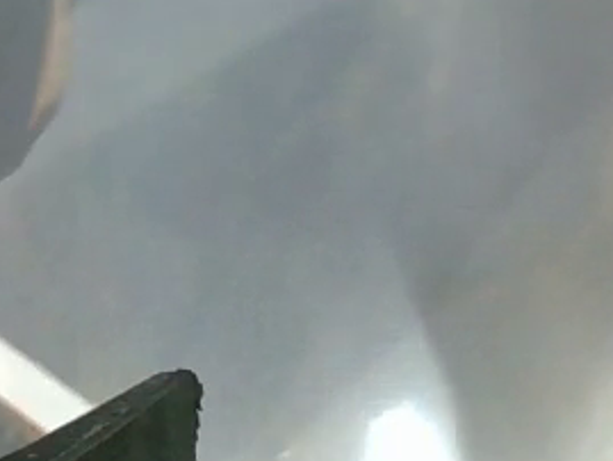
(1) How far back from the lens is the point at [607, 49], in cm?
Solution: 18.2cm
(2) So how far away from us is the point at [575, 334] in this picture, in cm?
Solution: 18.4cm
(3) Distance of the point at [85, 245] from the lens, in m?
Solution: 0.234m
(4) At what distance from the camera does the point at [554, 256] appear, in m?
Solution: 0.186m
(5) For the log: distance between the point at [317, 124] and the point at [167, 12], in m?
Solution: 0.044m
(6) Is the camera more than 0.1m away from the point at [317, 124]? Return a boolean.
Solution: true
